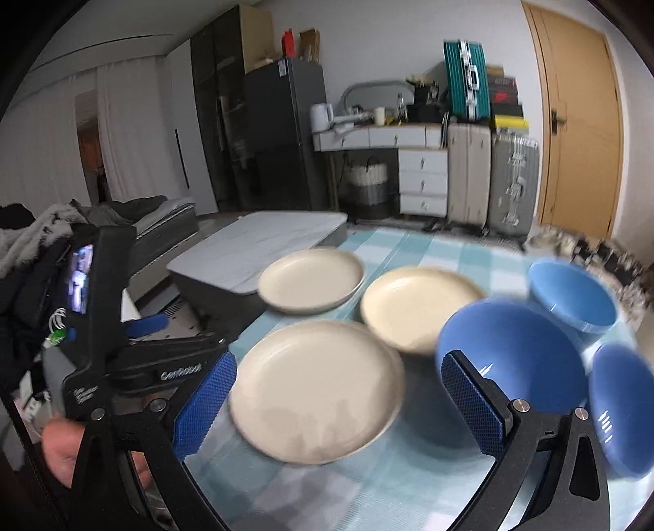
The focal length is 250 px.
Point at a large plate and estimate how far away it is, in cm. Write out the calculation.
Location: (312, 281)
Opposite edges: (258, 289), (364, 273)
Size in pixels = sqrt((364 - 258)^2 + (289 - 273)^2) = 107 px
True size: about 19.1 cm
Distance from the camera = focal length * true size / size in pixels = 250 * 19.1 / 107 = 44.6 cm
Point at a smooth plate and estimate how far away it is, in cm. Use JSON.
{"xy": [316, 389], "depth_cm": 27.2}
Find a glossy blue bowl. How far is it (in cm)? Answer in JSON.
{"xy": [516, 345], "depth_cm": 24.0}
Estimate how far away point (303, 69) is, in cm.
146.3
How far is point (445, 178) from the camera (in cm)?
147.5
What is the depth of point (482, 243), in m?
1.437
